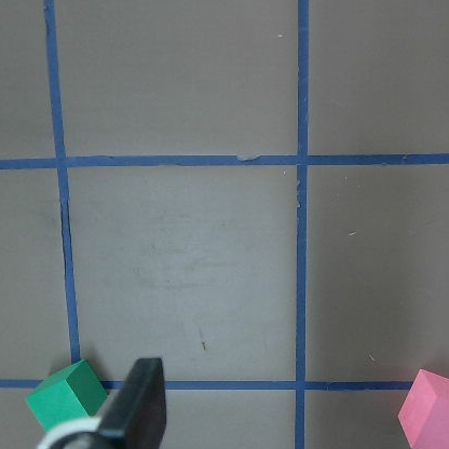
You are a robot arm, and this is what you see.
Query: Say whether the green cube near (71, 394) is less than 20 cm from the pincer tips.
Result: No
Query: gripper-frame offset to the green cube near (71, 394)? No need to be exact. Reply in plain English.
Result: The TCP reaches the green cube near (71, 394) after a tool-frame translation of 22 cm to the left, 17 cm down and 29 cm forward.
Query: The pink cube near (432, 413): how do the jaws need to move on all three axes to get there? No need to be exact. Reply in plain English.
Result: 12 cm to the right, 18 cm down and 28 cm forward from the fingertips.
